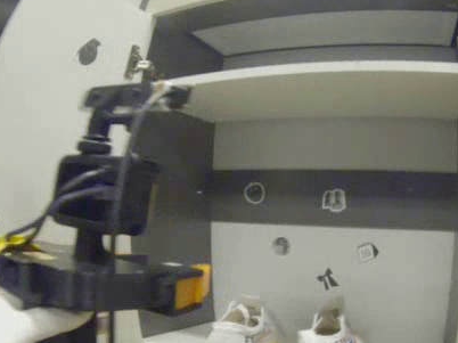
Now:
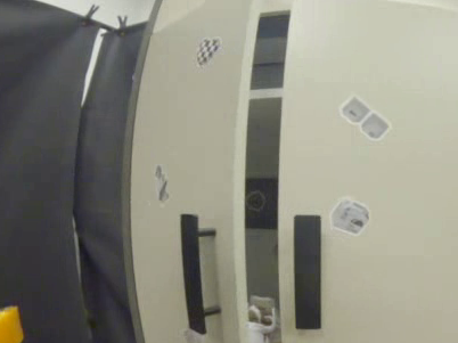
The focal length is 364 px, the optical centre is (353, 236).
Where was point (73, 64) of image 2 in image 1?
hidden
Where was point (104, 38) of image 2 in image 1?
hidden
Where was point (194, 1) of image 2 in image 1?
out of view
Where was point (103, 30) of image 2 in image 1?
hidden
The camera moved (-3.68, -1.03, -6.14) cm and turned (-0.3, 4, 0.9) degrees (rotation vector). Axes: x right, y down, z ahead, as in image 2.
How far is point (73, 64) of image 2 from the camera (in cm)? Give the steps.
Match in image 1: hidden, so can't triangulate
Estimated depth ~ 81.0 cm
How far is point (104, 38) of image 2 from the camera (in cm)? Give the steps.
Match in image 1: hidden, so can't triangulate
Estimated depth ~ 91.0 cm
